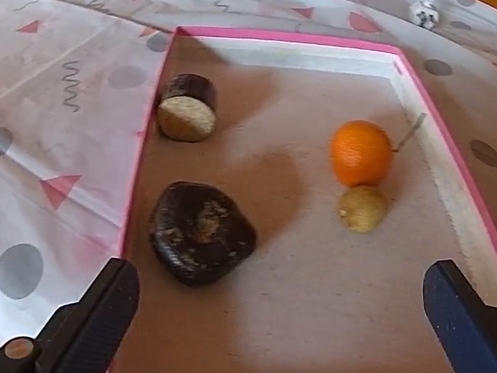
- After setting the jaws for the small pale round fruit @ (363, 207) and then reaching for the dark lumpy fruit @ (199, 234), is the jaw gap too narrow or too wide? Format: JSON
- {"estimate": "too narrow"}
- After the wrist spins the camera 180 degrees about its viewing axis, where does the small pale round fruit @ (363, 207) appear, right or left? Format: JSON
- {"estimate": "left"}
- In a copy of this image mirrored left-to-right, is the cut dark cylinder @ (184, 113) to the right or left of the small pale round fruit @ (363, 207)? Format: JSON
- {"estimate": "right"}
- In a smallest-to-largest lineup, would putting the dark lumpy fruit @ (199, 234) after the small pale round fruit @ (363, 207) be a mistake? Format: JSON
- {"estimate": "no"}
